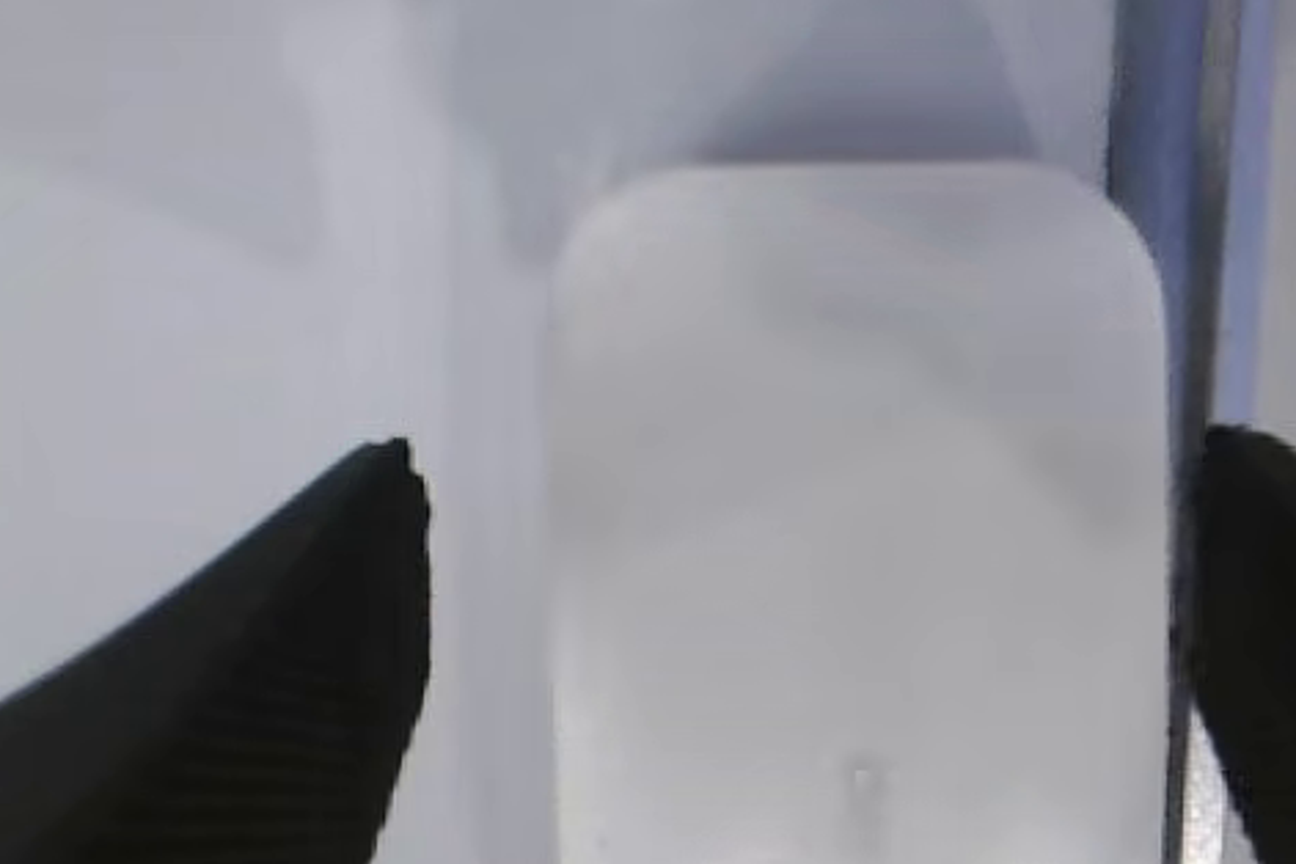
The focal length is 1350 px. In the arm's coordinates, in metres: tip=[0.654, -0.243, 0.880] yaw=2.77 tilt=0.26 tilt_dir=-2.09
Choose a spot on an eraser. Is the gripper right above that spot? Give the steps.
Eraser: at (851, 562)
Going straight down, the gripper lands at: (794, 451)
Error right in the image: about 0.006 m
Error up in the image: about -0.012 m
Image right, in the arm's axes = (cos(yaw), sin(yaw)) = (cos(2.77), sin(2.77)) = (-0.932, 0.363)
Image up, in the arm's axes = (-sin(yaw), cos(yaw)) = (-0.363, -0.932)
Move = error right * image right + error up * image up = 0.006 * (-0.932, 0.363) + (-0.012) * (-0.363, -0.932) = (-0.001, 0.013) m
Goal = tip + move = (0.654, -0.243) + (-0.001, 0.013) = (0.653, -0.230) m
Length of the move = sqrt((-0.001)^2 + 0.013^2) = 0.013 m
Lined up (within 0.02 m)? 0.013 < 0.02, so yes
